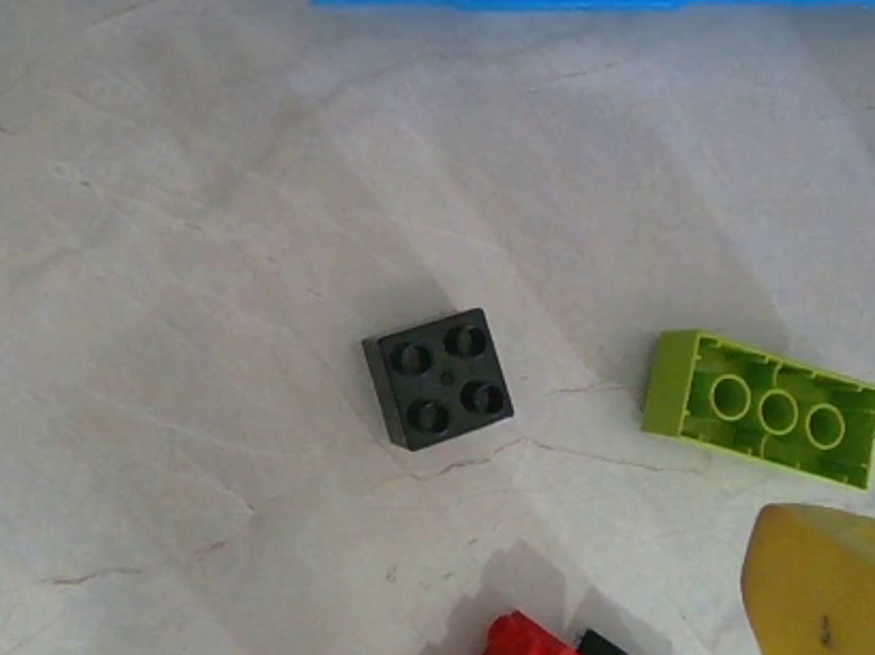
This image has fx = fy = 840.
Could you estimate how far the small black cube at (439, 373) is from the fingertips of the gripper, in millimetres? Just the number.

139

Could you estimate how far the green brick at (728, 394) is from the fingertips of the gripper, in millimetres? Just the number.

195

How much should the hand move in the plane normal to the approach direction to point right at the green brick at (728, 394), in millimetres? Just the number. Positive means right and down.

[120, 78]

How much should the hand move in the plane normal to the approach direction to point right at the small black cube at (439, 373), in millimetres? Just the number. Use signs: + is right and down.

[32, 61]

